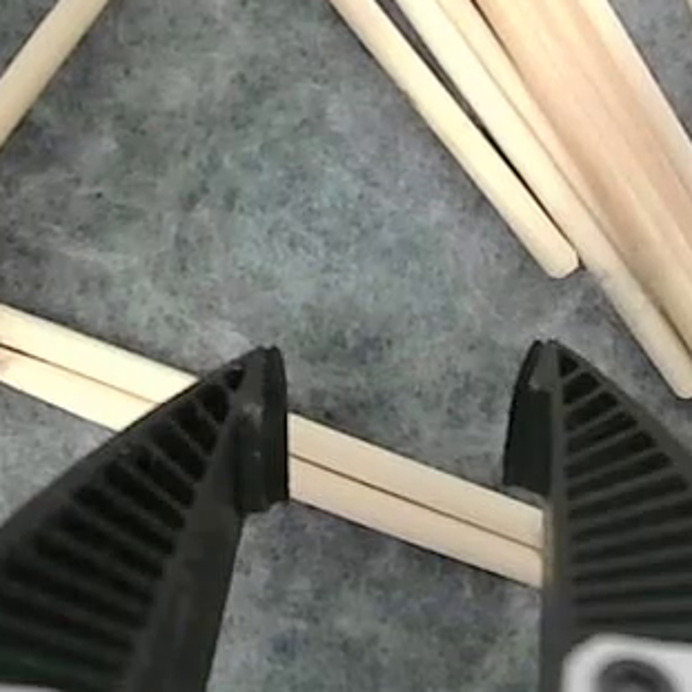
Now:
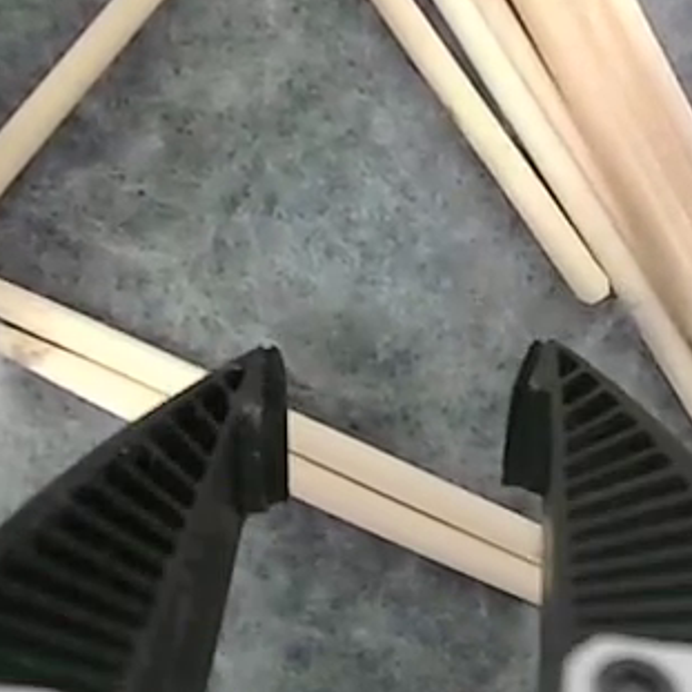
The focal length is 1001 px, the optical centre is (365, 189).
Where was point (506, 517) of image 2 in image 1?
[484, 496]
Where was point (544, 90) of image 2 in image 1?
[500, 66]
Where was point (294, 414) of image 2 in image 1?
hidden
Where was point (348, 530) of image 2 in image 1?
[331, 521]
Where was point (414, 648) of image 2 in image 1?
[400, 633]
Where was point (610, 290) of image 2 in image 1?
[579, 263]
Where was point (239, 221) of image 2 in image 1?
[198, 217]
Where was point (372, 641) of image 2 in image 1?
[356, 629]
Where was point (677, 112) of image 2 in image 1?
[636, 79]
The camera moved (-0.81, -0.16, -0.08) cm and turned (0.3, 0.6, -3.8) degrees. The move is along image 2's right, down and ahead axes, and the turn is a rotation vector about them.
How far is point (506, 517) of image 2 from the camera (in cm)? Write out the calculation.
In image 1: (484, 496)
Lens distortion: small
With the camera's turn undone = (484, 496) rotated by (-0.3, -0.6, 3.8) degrees = (453, 508)
Disparity in x = 453 - 506 = -53 px
Pixels from centre = 453 - 365 = 88 px
Depth = (focal length * move right - pixels from centre * move ahead) / disparity = (1001 * (-0.81) - 88 * (-0.08)) / (-53) = (-810.81 - (-7.04)) / (-53) = -803.77 / (-53) = 15.2 cm
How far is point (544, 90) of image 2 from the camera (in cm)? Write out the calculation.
In image 1: (500, 66)
Lens distortion: small
With the camera's turn undone = (500, 66) rotated by (-0.3, -0.6, 3.8) degrees = (497, 80)
Disparity in x = 497 - 544 = -47 px
Pixels from centre = 497 - 365 = 132 px
Depth = (focal length * move right - pixels from centre * move ahead) / disparity = (1001 * (-0.81) - 132 * (-0.08)) / (-47) = (-810.81 - (-10.56)) / (-47) = -800.25 / (-47) = 17.0 cm
